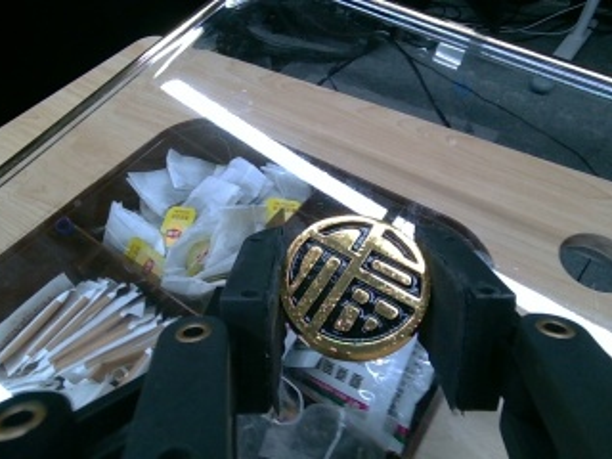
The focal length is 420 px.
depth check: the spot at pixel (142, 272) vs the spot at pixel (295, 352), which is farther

spot at pixel (142, 272)

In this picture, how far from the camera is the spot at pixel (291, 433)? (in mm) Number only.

188

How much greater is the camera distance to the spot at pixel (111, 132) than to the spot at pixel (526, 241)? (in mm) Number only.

115

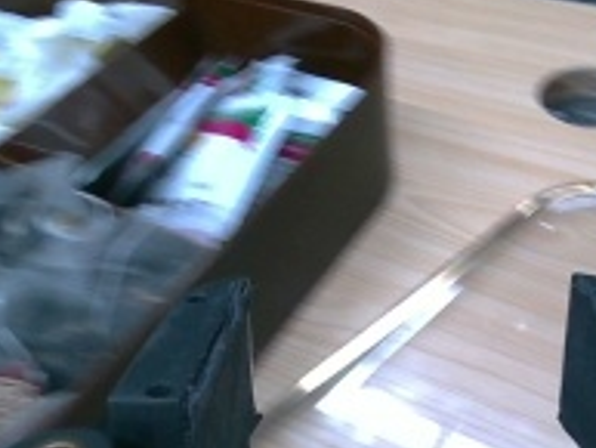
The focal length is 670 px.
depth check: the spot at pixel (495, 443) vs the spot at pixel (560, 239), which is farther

spot at pixel (560, 239)

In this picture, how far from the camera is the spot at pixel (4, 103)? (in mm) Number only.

308

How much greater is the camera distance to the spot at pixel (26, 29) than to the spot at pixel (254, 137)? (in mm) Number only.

91

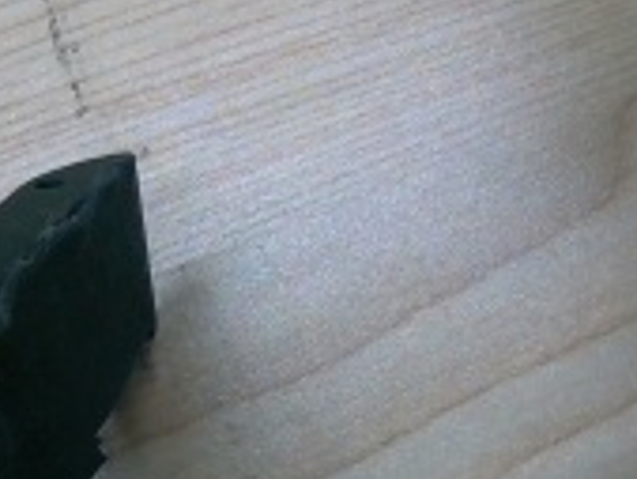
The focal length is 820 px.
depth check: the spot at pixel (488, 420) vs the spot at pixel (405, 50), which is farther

spot at pixel (405, 50)

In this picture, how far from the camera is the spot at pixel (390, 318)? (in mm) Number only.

106

